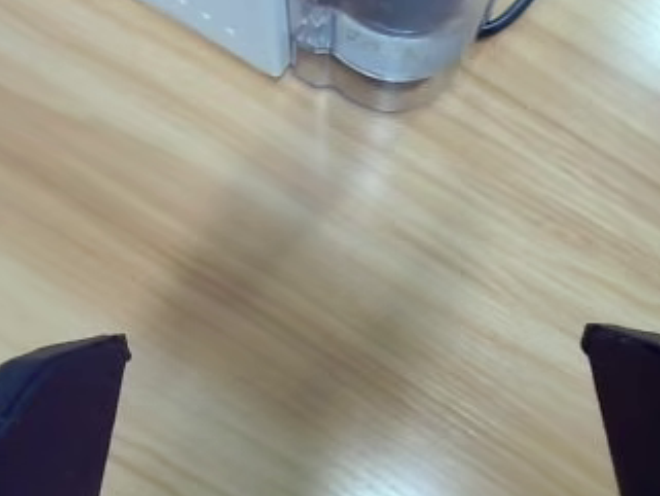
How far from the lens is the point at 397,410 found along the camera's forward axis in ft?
0.84

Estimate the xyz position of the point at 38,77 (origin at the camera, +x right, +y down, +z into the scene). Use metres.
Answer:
(-0.129, -0.074, 0.292)

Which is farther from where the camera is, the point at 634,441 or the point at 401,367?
the point at 401,367

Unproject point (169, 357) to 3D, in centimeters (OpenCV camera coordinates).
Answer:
(-6.9, 4.7, 26.1)

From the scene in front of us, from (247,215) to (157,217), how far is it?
0.129 feet

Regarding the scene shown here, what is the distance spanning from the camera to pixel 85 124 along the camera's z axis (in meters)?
0.29

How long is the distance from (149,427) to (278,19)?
6.75 inches

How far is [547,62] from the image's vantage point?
0.995ft

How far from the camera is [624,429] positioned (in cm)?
10.1

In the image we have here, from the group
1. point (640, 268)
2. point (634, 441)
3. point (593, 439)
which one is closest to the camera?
point (634, 441)

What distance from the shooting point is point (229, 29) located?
28.0 centimetres

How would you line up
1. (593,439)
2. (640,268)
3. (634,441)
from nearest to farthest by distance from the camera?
(634,441), (593,439), (640,268)

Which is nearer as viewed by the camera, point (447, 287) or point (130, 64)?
point (447, 287)

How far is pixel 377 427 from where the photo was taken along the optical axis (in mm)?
255

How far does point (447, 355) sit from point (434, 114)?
4.35 inches

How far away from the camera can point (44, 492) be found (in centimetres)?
8.3

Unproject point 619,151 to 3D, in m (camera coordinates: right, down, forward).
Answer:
(0.134, -0.044, 0.293)

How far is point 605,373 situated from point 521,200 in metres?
0.18

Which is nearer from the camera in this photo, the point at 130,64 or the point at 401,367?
the point at 401,367

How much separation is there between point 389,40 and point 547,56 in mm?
101

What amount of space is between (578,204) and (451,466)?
133 mm

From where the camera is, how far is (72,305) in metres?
0.27

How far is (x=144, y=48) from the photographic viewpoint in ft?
0.98
